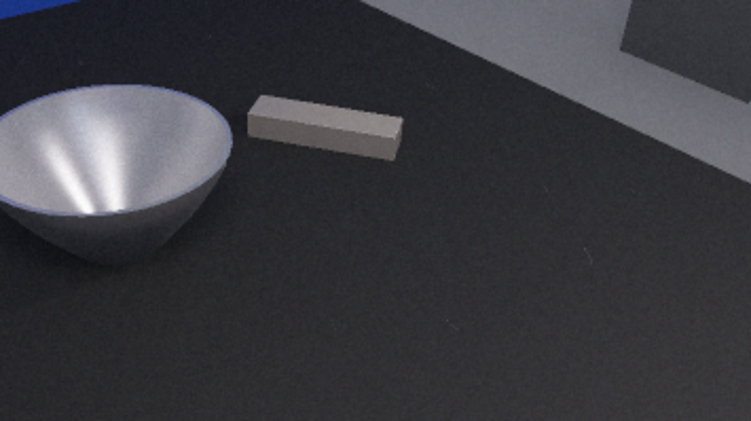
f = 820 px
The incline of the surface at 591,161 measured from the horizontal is 0 deg.
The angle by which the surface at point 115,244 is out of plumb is 33 deg.
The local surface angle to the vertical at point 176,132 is 29 deg.
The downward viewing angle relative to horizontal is 37 deg.
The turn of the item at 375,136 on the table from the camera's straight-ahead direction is 81 deg.
